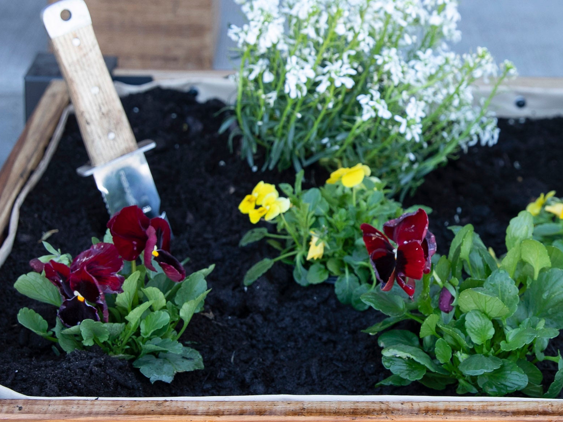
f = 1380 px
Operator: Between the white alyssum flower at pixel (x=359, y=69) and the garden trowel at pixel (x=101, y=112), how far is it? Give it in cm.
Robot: around 25.3 cm
